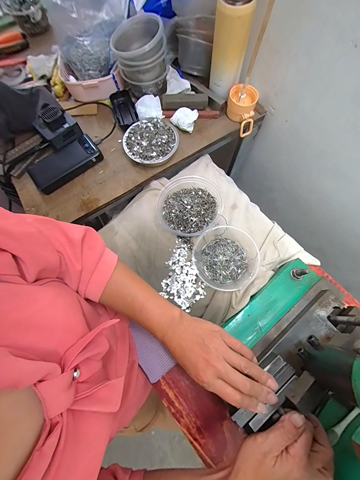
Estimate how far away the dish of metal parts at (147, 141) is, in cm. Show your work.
Endpoints: (122, 141), (178, 141)
Real size: about 12.9 cm
Size in the image = 178 - 122 = 56 px
Focal length: about 200 px
Distance = focal length * real size / size in the image = 200 * 12.9 / 56 = 46.1 cm
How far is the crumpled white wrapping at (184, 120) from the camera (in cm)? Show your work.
Endpoints: (170, 118), (193, 126)
Real size: about 6.0 cm
Size in the image = sqrt((193 - 170)^2 + (126 - 118)^2) = 24 px
Distance = focal length * real size / size in the image = 200 * 6.0 / 24 = 50.0 cm
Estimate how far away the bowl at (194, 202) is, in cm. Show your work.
Endpoints: (156, 206), (223, 206)
Real size: about 14.2 cm
Size in the image = 223 - 156 = 67 px
Distance = focal length * real size / size in the image = 200 * 14.2 / 67 = 42.4 cm
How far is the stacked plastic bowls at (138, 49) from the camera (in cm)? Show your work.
Endpoints: (139, 13), (155, 95)
Real size: about 19.0 cm
Size in the image = sqrt((155 - 139)^2 + (95 - 13)^2) = 84 px
Distance = focal length * real size / size in the image = 200 * 19.0 / 84 = 45.2 cm
